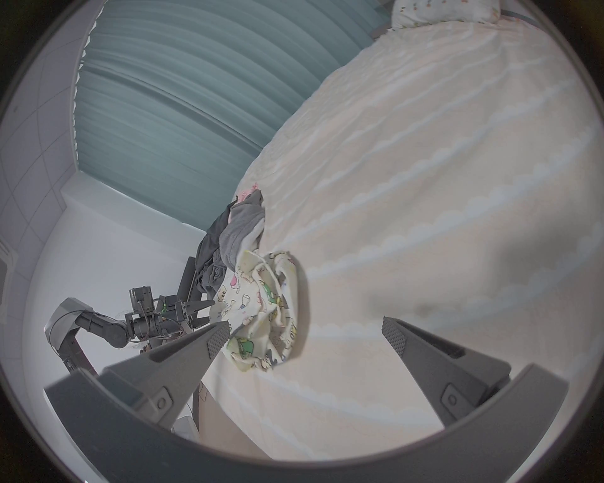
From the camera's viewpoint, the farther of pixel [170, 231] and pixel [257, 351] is pixel [170, 231].
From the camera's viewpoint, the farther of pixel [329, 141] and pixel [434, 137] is pixel [329, 141].
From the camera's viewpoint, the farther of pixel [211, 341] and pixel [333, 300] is pixel [333, 300].
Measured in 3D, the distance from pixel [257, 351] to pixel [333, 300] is 13.9 centimetres.
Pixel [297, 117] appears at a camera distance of 78.9 centimetres.
